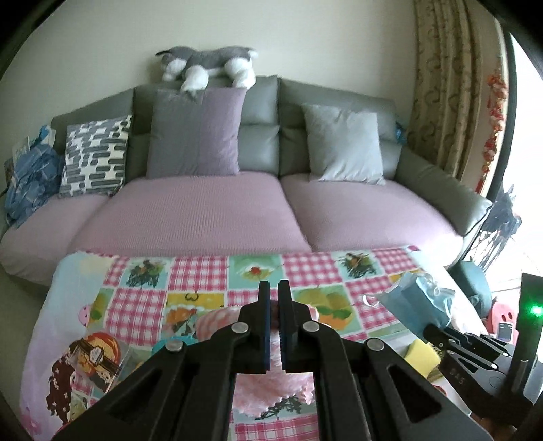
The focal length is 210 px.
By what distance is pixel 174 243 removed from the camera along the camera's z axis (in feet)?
1.61

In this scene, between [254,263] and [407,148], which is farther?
[407,148]

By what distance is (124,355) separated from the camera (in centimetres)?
19.0

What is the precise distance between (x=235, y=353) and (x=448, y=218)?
1.09 meters

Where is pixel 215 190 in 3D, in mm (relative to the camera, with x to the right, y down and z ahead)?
(-201, -109, 731)

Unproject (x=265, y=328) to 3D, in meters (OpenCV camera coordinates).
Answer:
(-0.003, 0.043, 0.076)

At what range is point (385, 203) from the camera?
763mm

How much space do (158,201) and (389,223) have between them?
0.81 m

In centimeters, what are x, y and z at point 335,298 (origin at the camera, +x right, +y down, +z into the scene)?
(13.0, 15.5, 38.7)

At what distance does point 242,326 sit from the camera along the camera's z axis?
0.07 m

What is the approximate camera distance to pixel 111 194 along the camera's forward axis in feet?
2.48

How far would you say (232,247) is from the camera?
0.50 metres

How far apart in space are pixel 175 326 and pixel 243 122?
928 millimetres

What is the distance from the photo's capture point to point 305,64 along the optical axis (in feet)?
3.30

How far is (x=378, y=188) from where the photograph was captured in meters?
0.88

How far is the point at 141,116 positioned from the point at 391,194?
4.315 ft

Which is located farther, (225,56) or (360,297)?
(225,56)

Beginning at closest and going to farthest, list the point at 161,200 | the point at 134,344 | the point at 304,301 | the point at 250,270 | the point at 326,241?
the point at 134,344 < the point at 304,301 < the point at 250,270 < the point at 326,241 < the point at 161,200

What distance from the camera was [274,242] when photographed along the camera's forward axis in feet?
1.76

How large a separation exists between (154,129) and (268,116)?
556mm

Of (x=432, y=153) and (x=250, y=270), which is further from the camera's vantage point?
(x=432, y=153)

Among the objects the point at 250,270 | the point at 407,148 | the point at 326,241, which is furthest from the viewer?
the point at 407,148

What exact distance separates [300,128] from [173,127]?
0.60 metres
